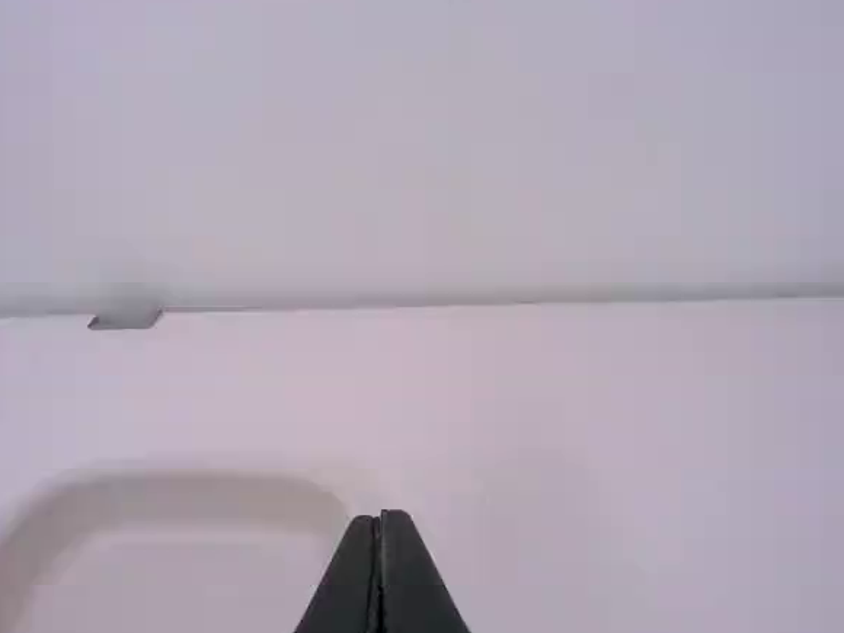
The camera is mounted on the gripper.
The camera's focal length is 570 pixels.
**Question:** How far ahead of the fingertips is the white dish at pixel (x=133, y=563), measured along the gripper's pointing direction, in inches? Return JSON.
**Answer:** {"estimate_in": 6.2}

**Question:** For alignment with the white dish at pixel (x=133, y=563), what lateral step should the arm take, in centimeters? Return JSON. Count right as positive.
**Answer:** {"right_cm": -13.9}

